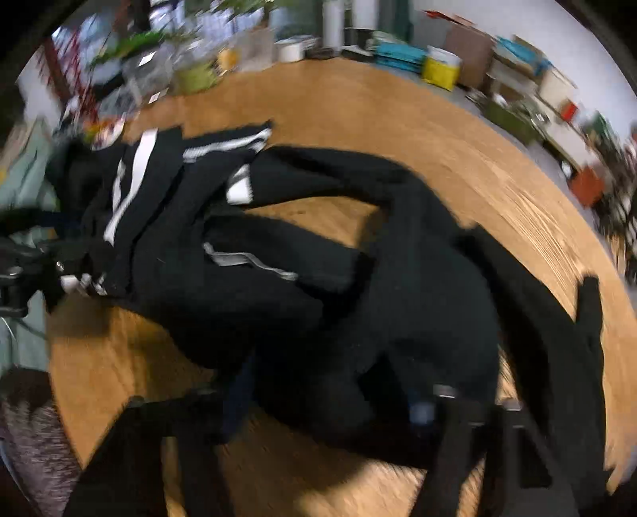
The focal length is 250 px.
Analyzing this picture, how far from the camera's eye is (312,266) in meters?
0.181

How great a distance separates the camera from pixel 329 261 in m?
0.183

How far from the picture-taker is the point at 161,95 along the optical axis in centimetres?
39.1

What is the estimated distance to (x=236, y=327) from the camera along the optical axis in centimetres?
16.4

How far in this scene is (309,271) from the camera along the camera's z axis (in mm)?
180

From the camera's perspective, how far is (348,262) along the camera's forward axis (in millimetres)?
184

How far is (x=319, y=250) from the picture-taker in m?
0.188
